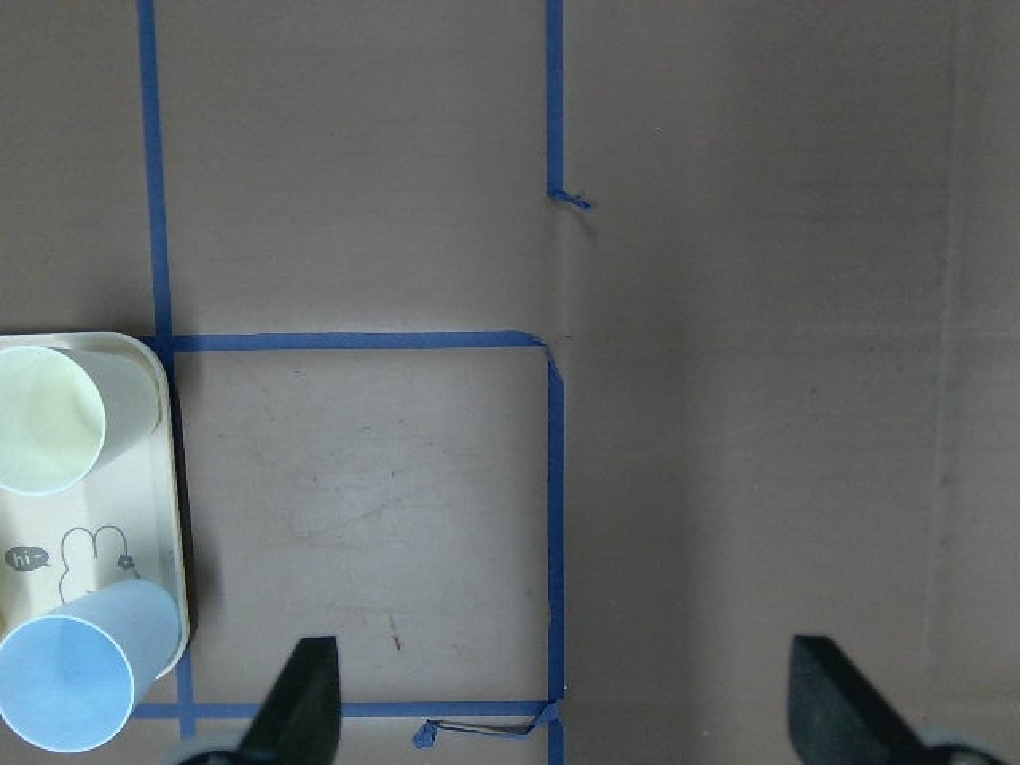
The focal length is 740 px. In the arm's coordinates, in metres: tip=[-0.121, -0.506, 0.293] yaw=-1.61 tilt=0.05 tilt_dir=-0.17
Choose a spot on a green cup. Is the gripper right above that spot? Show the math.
Green cup: pixel (47, 418)
Where the gripper would land: (534, 449)
Gap right in the image ≈ -0.302 m
Gap up in the image ≈ 0.026 m
Image right, in the arm's axes = (cos(yaw), sin(yaw)) = (cos(-1.61), sin(-1.61)) = (-0.039, -0.999)
Image up, in the arm's axes = (-sin(yaw), cos(yaw)) = (0.999, -0.039)
Move = gap right · image right + gap up · image up = -0.302 · (-0.039, -0.999) + 0.026 · (0.999, -0.039) = (0.038, 0.301) m
New position = tip + move = (-0.121, -0.506) + (0.038, 0.301) = (-0.083, -0.205) m
Distance to move = √(0.038² + 0.301²) = 0.303 m
Lined up (within 0.02 m)? 0.303 ≥ 0.02, so no
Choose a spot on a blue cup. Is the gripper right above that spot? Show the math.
Blue cup: pixel (62, 702)
Where the gripper would land: (534, 449)
Gap right in the image ≈ -0.276 m
Gap up in the image ≈ -0.135 m
Image right, in the arm's axes = (cos(yaw), sin(yaw)) = (cos(-1.61), sin(-1.61)) = (-0.039, -0.999)
Image up, in the arm's axes = (-sin(yaw), cos(yaw)) = (0.999, -0.039)
Move = gap right · image right + gap up · image up = -0.276 · (-0.039, -0.999) + (-0.135) · (0.999, -0.039) = (-0.124, 0.281) m
New position = tip + move = (-0.121, -0.506) + (-0.124, 0.281) = (-0.245, -0.225) m
Distance to move = √((-0.124)² + 0.281²) = 0.307 m
Lined up (within 0.02 m)? 0.307 ≥ 0.02, so no
